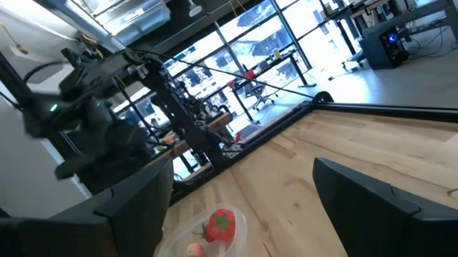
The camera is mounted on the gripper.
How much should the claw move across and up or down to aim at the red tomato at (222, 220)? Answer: 22mm to the left; 243mm down
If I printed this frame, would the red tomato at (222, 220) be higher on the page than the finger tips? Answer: no
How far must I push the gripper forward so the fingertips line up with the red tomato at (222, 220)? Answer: 229mm
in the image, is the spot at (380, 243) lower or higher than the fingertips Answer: lower
